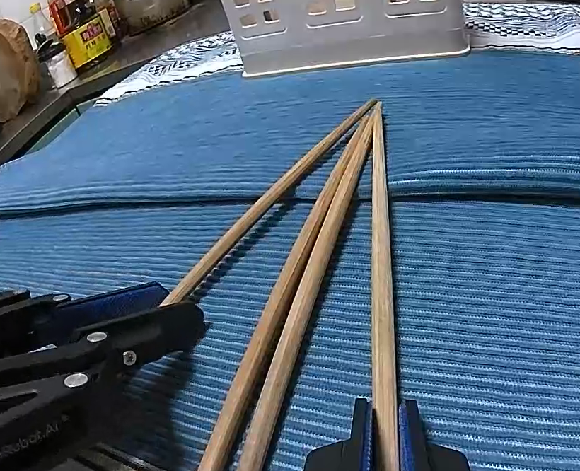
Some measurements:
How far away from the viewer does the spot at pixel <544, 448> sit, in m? 0.096
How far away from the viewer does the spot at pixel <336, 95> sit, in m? 0.286
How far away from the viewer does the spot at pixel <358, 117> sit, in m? 0.243
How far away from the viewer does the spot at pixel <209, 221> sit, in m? 0.230
